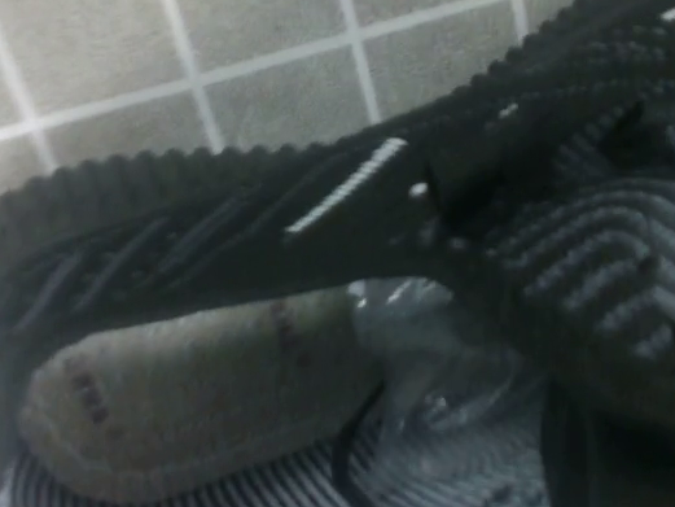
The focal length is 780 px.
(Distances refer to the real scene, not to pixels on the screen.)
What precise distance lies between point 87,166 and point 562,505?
127 millimetres

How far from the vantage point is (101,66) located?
17.8 cm

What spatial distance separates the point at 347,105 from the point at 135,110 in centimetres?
5.1

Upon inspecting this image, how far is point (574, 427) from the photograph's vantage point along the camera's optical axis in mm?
104

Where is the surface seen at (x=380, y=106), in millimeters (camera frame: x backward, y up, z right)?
(-191, 36, 10)

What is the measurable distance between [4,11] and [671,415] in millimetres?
154

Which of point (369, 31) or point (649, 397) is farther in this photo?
point (369, 31)

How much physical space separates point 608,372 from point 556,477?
1.8cm

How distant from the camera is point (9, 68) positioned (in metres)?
0.17

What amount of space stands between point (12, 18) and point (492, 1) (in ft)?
0.36

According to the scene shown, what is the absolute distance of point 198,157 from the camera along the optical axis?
0.18 m

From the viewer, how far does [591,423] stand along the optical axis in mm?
97

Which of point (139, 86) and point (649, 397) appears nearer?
point (649, 397)

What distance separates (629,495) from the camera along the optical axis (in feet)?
0.27

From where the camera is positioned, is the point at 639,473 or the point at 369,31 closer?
the point at 639,473

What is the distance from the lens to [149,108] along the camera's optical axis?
0.598 ft

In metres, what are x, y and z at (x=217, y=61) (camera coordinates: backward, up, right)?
(-0.181, 0.045, -0.028)

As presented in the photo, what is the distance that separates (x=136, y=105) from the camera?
0.597ft

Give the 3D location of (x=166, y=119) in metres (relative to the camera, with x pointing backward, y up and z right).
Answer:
(-0.184, 0.032, -0.041)

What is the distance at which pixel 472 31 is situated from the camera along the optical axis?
0.19 metres

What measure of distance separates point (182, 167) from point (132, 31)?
32 millimetres
